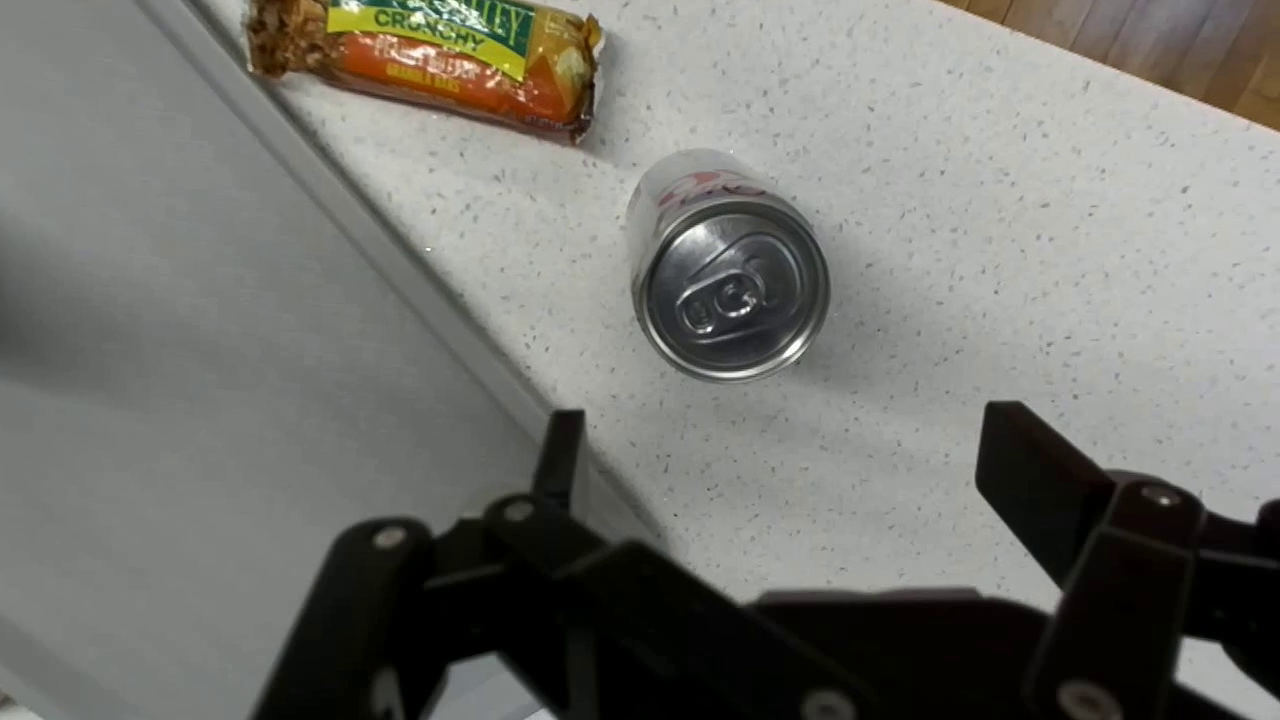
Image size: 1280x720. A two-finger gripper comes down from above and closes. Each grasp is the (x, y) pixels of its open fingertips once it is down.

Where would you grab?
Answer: [[610, 323], [829, 203]]

